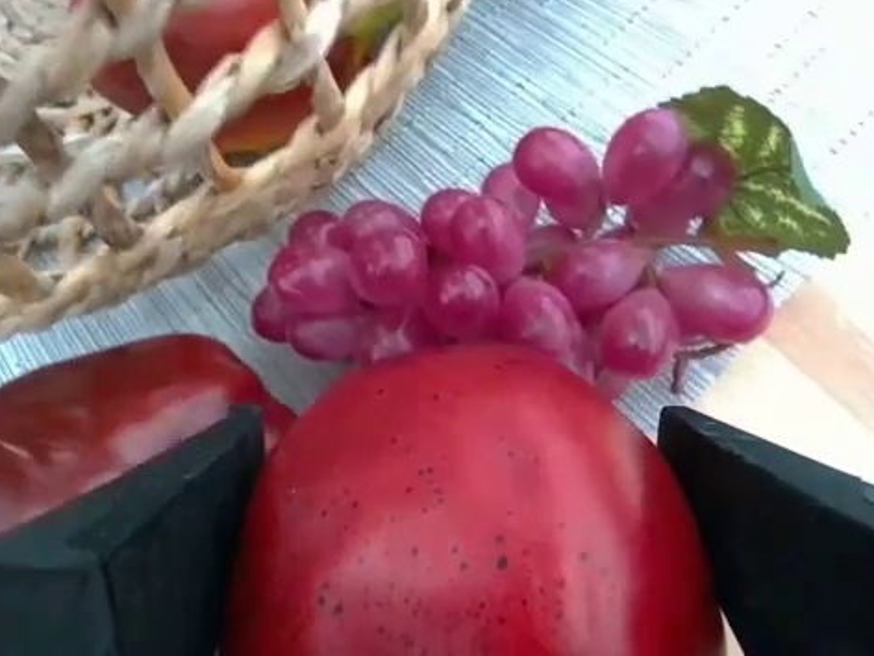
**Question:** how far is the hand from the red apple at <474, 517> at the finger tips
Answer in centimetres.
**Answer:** Roughly 3.6 centimetres.

